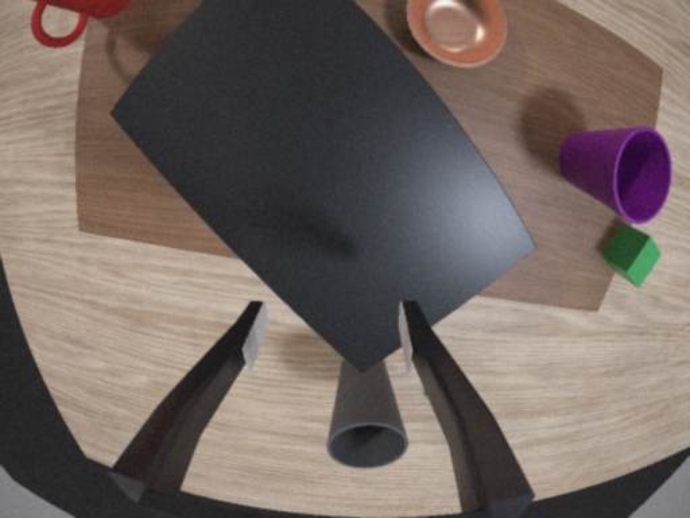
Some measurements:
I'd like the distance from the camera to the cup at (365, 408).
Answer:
25cm
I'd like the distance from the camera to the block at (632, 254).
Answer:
26cm
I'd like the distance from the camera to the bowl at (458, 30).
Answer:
22cm
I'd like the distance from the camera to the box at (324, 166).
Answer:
18cm
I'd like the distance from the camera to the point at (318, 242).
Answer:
19cm
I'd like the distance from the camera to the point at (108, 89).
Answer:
24cm
